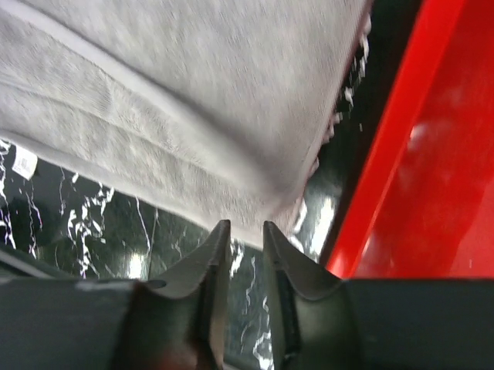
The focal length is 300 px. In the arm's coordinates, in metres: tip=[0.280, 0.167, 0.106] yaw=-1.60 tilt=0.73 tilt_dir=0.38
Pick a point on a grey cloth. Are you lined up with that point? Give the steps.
Grey cloth: at (191, 104)
Where the gripper would land if it went straight down: (288, 189)
Error right in the picture: about -0.081 m
Error up in the picture: about 0.067 m
Picture right, in the arm's axes = (cos(yaw), sin(yaw)) = (cos(-1.60), sin(-1.60)) = (-0.029, -1.000)
Picture up, in the arm's axes = (-sin(yaw), cos(yaw)) = (1.000, -0.029)
Move = error right * picture right + error up * picture up = -0.081 * (-0.029, -1.000) + 0.067 * (1.000, -0.029) = (0.069, 0.079) m
Goal = tip + move = (0.280, 0.167) + (0.069, 0.079) = (0.349, 0.246) m
Length of the move = sqrt(0.069^2 + 0.079^2) = 0.105 m
Lined up (within 0.02 m)? 0.105 >= 0.02, so no
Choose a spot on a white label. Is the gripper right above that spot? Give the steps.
White label: at (26, 161)
Where the gripper would land if it went straight down: (288, 189)
Error right in the picture: about -0.291 m
Error up in the picture: about 0.012 m
Picture right, in the arm's axes = (cos(yaw), sin(yaw)) = (cos(-1.60), sin(-1.60)) = (-0.029, -1.000)
Picture up, in the arm's axes = (-sin(yaw), cos(yaw)) = (1.000, -0.029)
Move = error right * picture right + error up * picture up = -0.291 * (-0.029, -1.000) + 0.012 * (1.000, -0.029) = (0.020, 0.291) m
Goal = tip + move = (0.280, 0.167) + (0.020, 0.291) = (0.300, 0.458) m
Length of the move = sqrt(0.020^2 + 0.291^2) = 0.292 m
Lined up (within 0.02 m)? 0.292 >= 0.02, so no
